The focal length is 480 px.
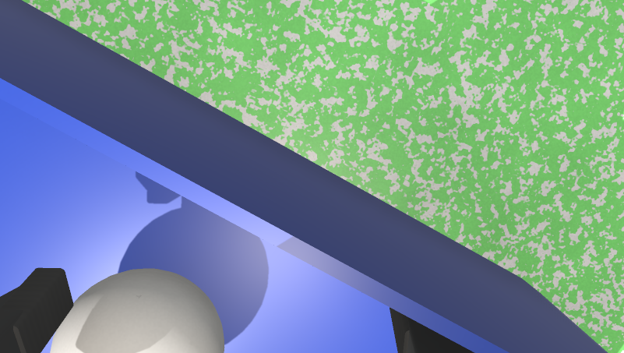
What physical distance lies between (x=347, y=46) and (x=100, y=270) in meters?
0.11

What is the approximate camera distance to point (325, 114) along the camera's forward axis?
0.16 meters

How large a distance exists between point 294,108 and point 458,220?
6.7cm

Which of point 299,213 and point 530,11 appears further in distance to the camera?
point 530,11

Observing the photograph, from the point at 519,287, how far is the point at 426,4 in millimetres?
91

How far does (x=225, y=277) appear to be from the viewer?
16.4cm

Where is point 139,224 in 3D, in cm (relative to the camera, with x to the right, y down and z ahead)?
(-5.7, 1.6, 16.1)

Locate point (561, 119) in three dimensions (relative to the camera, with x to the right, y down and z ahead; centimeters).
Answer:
(8.1, -1.9, 15.7)

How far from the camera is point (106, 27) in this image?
0.505ft

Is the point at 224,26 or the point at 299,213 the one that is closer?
the point at 299,213

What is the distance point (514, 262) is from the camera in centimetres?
16.5

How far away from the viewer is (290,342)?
168 millimetres

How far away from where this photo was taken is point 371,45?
0.15 m

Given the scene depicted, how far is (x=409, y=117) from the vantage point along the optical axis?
6.20 inches

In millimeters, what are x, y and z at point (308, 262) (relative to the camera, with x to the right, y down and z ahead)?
(-1, 13, 72)

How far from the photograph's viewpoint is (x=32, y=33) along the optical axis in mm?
111

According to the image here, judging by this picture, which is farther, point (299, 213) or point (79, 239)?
point (79, 239)

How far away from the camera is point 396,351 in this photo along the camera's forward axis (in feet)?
0.55

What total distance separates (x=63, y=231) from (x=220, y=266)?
0.175 ft

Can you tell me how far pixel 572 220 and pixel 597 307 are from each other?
1.32 inches

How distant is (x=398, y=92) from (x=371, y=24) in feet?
0.08
